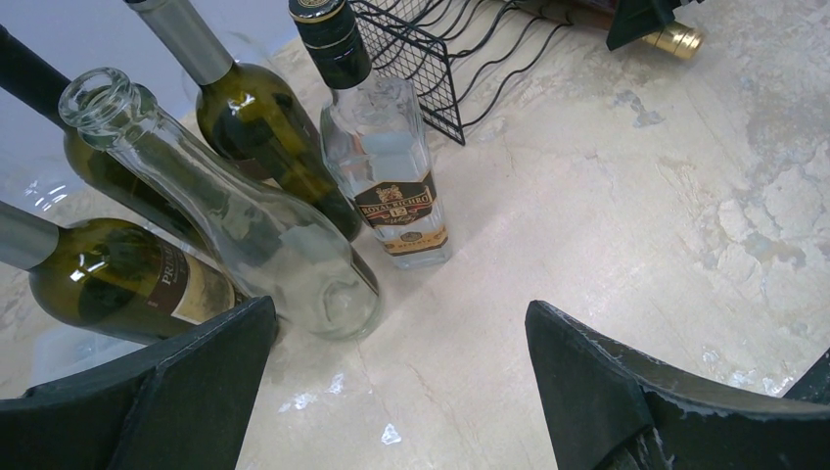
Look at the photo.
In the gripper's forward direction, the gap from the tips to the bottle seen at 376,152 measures 135 mm.
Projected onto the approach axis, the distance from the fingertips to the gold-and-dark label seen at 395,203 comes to 147 mm.
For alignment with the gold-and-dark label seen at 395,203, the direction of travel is left.
